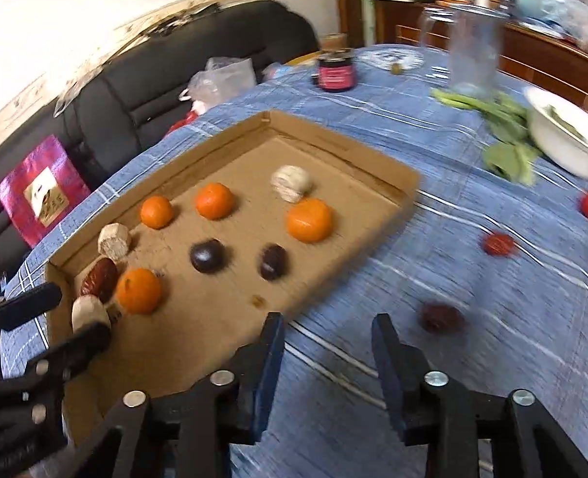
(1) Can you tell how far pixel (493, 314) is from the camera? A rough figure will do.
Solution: Estimated at 16 cm.
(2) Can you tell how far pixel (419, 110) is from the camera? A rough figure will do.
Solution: Estimated at 34 cm.
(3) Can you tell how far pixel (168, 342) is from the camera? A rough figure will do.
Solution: Estimated at 19 cm.
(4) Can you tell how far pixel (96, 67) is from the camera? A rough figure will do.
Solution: Estimated at 82 cm.
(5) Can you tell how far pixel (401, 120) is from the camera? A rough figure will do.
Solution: Estimated at 33 cm.
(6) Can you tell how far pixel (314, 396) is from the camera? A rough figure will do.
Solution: Estimated at 15 cm.
